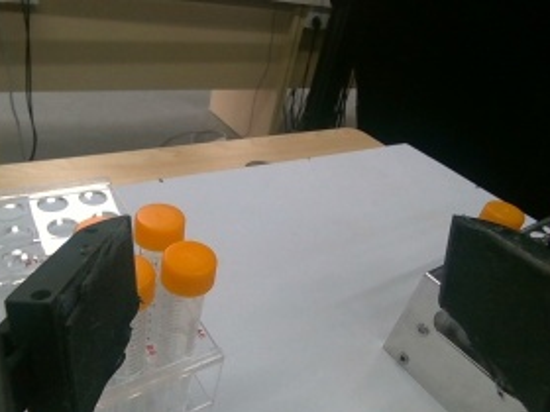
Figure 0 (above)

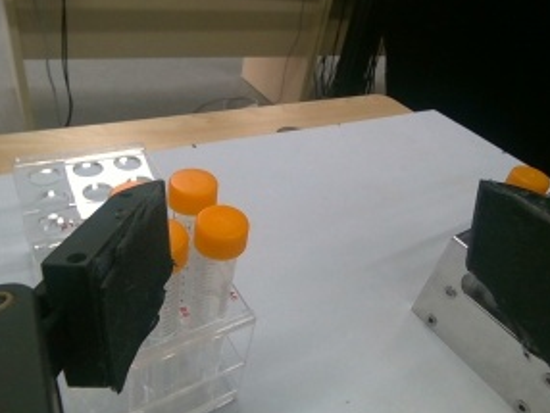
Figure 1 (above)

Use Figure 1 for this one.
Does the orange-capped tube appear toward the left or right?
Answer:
right
